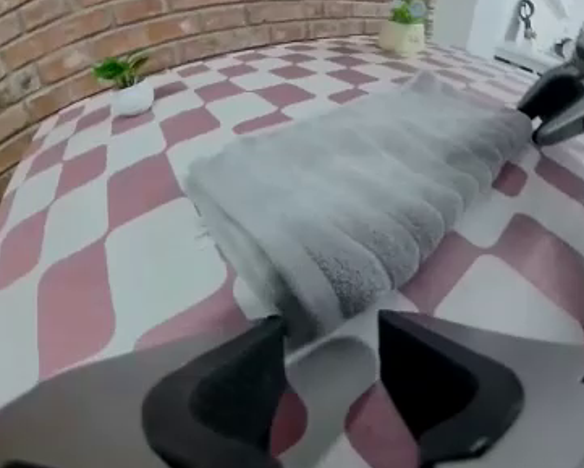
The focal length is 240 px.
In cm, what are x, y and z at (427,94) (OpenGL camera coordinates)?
(17.8, 18.1, -25.5)

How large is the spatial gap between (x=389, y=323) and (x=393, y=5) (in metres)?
0.666

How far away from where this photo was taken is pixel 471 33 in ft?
2.103

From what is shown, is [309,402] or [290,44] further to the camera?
[290,44]

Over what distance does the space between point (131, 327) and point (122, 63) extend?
0.342 m

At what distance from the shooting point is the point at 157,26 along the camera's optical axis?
38.6 centimetres

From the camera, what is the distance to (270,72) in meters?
0.380

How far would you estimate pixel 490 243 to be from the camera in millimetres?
135

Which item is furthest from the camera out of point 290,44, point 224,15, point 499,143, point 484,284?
point 290,44

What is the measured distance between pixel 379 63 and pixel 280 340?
51.8 cm

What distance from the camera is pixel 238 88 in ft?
1.103

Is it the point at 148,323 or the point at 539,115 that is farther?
the point at 539,115

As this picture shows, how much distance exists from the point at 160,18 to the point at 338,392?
0.668 metres

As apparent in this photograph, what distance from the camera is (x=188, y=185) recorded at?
0.194 meters

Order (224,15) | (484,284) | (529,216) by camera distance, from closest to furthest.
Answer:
1. (484,284)
2. (529,216)
3. (224,15)

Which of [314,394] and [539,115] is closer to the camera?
[314,394]

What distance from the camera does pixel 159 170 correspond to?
21.5 cm

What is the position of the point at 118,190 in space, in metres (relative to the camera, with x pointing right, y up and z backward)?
(-0.160, 0.034, -0.203)

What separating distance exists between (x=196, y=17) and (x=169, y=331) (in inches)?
24.57

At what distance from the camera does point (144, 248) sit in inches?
6.33

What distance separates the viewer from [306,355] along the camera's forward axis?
11.5 cm

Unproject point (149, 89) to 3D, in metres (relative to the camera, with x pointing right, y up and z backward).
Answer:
(-0.215, 0.199, -0.296)

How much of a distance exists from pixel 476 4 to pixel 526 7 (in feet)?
5.346
